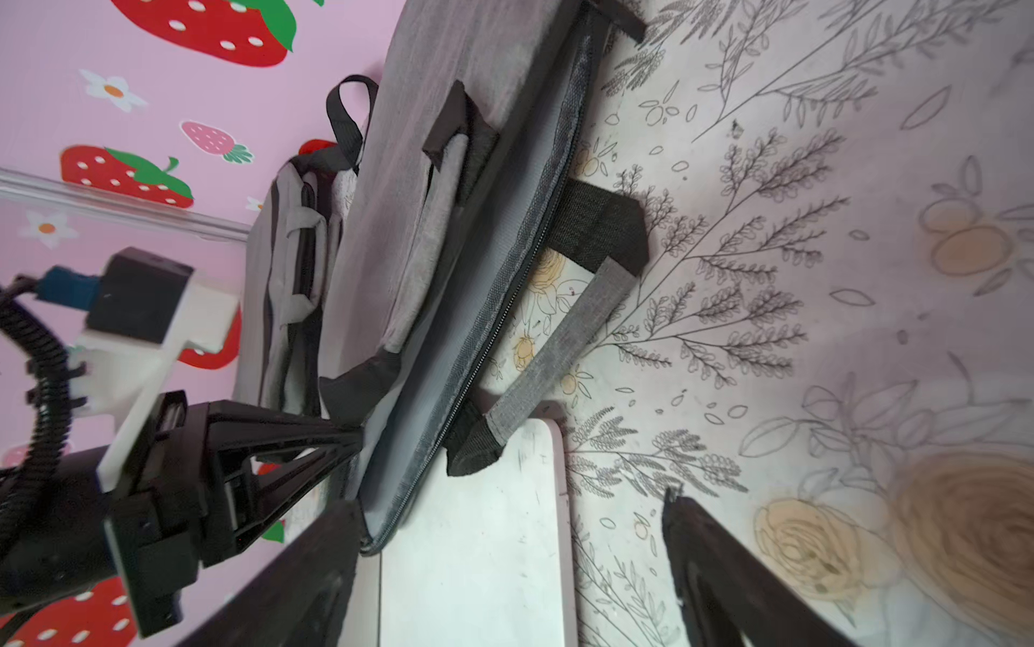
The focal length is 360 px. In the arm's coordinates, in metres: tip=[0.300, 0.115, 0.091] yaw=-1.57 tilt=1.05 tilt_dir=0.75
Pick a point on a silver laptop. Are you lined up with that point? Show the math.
Silver laptop: at (475, 538)
Spot straight below the gripper: (512, 524)
Offset right in the picture: about -0.117 m
Offset up in the picture: about -0.043 m
Picture right, in the arm's axes = (cos(yaw), sin(yaw)) = (cos(-1.57), sin(-1.57)) = (0.001, -1.000)
Picture up, in the arm's axes = (-sin(yaw), cos(yaw)) = (1.000, 0.001)
Move = offset right * picture right + offset up * picture up = -0.117 * (0.001, -1.000) + (-0.043) * (1.000, 0.001) = (-0.043, 0.117) m
Target = tip + move = (0.300, 0.115) + (-0.043, 0.117) = (0.257, 0.232) m
Length of the move = sqrt((-0.043)^2 + 0.117^2) = 0.125 m
Lined up (within 0.02 m)? 0.125 >= 0.02, so no
